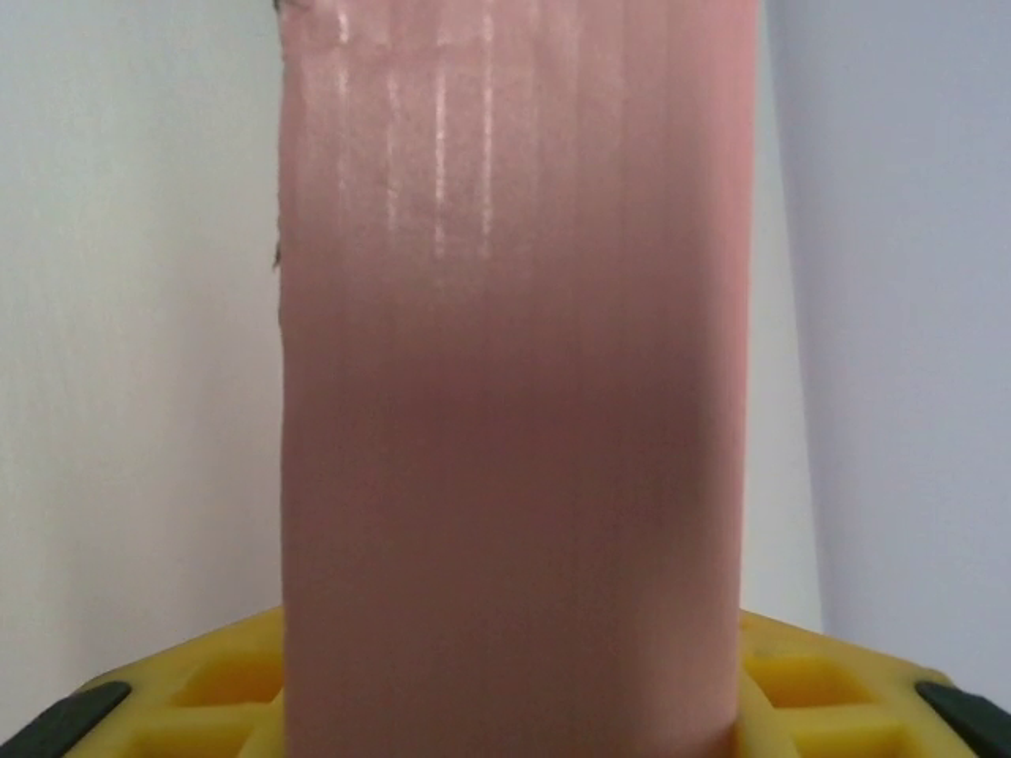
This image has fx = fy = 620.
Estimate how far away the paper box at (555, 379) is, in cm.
5.5
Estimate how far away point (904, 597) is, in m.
0.506
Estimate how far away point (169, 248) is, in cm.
15.3
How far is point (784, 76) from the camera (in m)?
0.508
